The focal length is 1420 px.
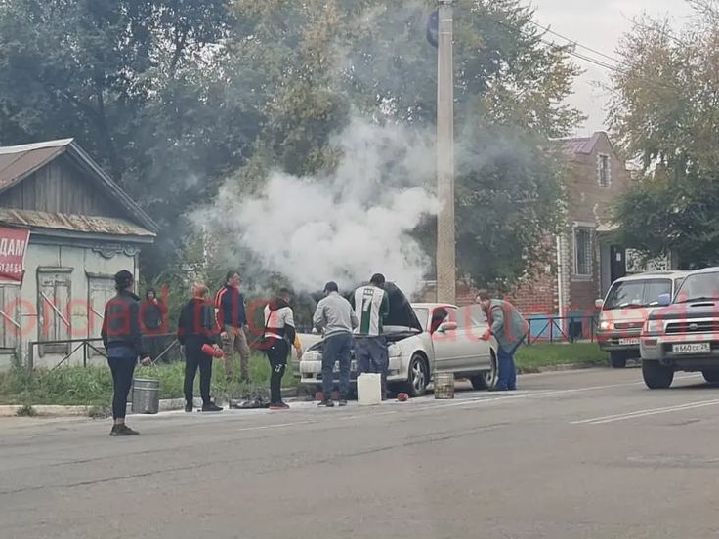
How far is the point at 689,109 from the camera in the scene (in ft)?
125

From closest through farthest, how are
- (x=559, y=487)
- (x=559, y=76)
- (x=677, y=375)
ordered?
(x=559, y=487) → (x=677, y=375) → (x=559, y=76)

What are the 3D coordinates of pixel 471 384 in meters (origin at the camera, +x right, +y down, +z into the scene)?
(1.96, 2.01, 24.88)

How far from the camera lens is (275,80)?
34.8 m

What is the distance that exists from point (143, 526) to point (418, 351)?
13377 mm

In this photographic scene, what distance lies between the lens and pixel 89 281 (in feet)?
95.7

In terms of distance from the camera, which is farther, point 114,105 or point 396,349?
point 114,105

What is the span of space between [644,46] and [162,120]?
45.9 feet

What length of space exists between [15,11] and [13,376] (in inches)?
868

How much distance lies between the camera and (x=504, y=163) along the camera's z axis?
113 feet

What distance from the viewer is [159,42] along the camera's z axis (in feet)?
146

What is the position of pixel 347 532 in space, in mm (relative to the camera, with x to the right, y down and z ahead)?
(-74, 1581, 8551)

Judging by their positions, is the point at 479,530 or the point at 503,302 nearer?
the point at 479,530

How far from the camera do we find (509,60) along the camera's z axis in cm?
3505

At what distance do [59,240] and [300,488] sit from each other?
18679mm

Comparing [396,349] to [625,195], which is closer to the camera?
[396,349]

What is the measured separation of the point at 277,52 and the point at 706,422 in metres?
21.6

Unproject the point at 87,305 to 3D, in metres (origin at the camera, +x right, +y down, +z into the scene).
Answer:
(-5.57, 0.73, 29.00)

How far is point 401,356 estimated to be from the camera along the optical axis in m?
21.8

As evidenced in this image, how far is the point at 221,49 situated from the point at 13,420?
24371 mm

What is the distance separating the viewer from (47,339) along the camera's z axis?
27.7 metres

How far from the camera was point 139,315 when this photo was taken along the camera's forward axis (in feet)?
49.7

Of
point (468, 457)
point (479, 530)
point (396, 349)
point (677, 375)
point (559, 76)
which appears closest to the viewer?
point (479, 530)
